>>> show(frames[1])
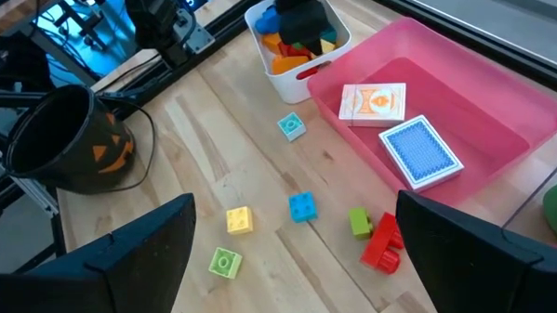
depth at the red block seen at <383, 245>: 13.4 inches
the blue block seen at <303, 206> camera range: 15.9 inches
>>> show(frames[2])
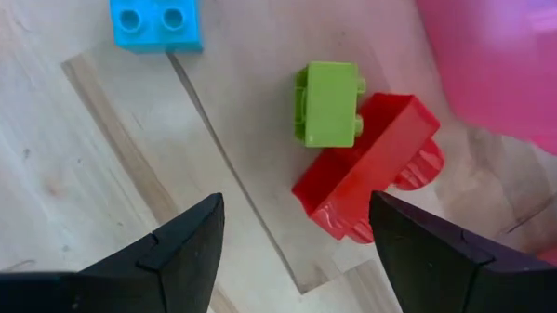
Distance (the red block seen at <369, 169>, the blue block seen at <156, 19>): 4.0 inches
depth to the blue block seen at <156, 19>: 4.6 inches
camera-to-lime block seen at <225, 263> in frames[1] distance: 16.0 inches
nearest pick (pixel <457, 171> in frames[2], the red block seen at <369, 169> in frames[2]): The red block seen at <369, 169> in frames[2]
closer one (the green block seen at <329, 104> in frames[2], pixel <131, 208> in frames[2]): The green block seen at <329, 104> in frames[2]
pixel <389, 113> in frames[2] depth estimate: 4.9 inches
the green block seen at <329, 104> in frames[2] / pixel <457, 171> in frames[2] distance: 3.6 inches
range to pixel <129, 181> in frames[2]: 5.6 inches
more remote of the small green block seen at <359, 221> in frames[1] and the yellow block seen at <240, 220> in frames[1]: The yellow block
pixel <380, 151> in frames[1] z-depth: 16.9 inches
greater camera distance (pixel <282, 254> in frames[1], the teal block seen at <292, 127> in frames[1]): The teal block seen at <292, 127> in frames[1]
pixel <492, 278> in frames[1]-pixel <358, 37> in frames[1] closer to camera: Pixel <492, 278> in frames[1]
